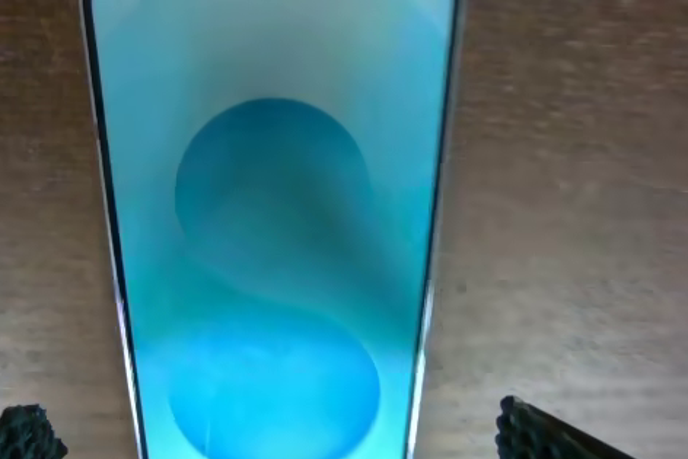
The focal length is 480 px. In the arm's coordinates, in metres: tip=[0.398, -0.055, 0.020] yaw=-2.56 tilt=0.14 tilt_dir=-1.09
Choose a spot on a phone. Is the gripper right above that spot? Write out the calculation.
Phone: at (273, 248)
Spot straight below the gripper: (275, 375)
Offset right in the picture: about -0.001 m
Offset up in the picture: about 0.032 m
Picture right, in the arm's axes = (cos(yaw), sin(yaw)) = (cos(-2.56), sin(-2.56)) = (-0.836, -0.549)
Picture up, in the arm's axes = (-sin(yaw), cos(yaw)) = (0.549, -0.836)
Move = offset right * picture right + offset up * picture up = -0.001 * (-0.836, -0.549) + 0.032 * (0.549, -0.836) = (0.018, -0.026) m
Target = tip + move = (0.398, -0.055) + (0.018, -0.026) = (0.416, -0.081) m
Distance to move = sqrt(0.018^2 + (-0.026)^2) = 0.032 m
Lined up (within 0.02 m)? 0.032 >= 0.02, so no
